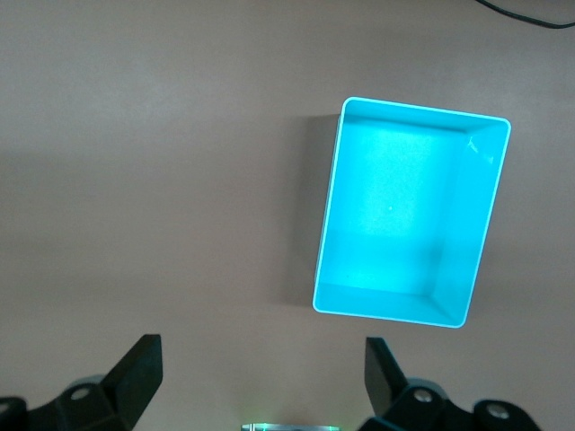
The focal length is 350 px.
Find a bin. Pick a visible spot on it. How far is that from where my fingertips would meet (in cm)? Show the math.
Where the fingertips would meet: at (266, 343), depth ≈ 16.4 cm
Bin: at (409, 210), depth ≈ 61.5 cm
Ahead = object depth − fingertip depth = 61.5 − 16.4 = 45.1 cm
Right of the fingertips ≈ 22.2 cm
Down from the fingertips ≈ -7.1 cm
Distance = √(ahead² + right² + down²) = √(45.1² + 22.2² + (-7.1)²) = 50.8 cm
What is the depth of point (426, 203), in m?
0.61
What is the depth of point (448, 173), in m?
0.60
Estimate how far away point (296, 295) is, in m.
0.64
